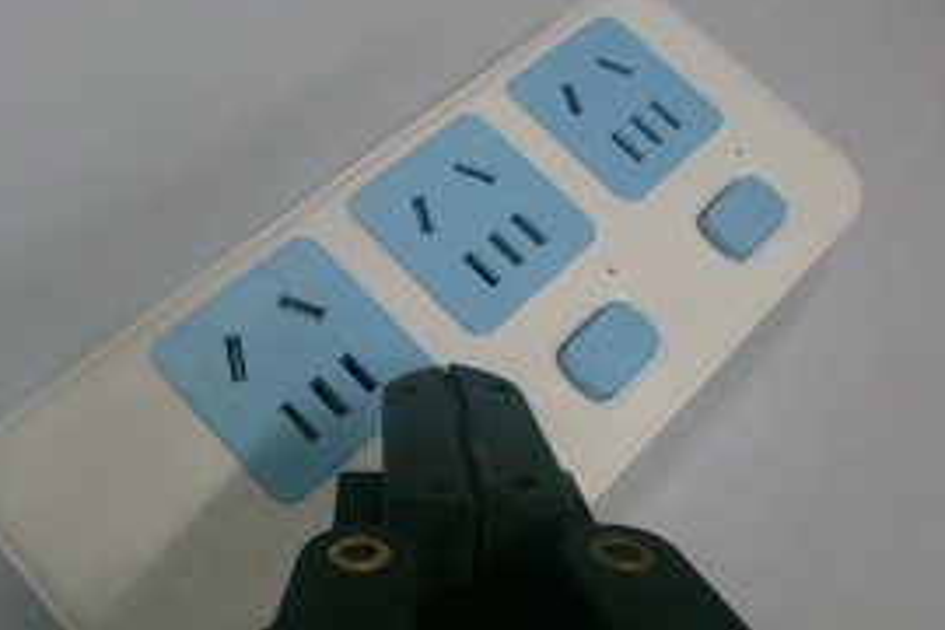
What gripper opening do I need for the blue button at [607, 351]?
Answer: 0.012 meters
Range to the power strip at [561, 243]?
A) 0.138 meters
B) 0.075 meters
C) 0.251 meters
Answer: A
What's the range from the camera to the blue button at [607, 351]?
A) 0.235 meters
B) 0.422 meters
C) 0.131 meters
Answer: C
Estimate the real-world distance between the power strip at [561, 243] and the blue button at [607, 351].
Answer: 0.022 meters
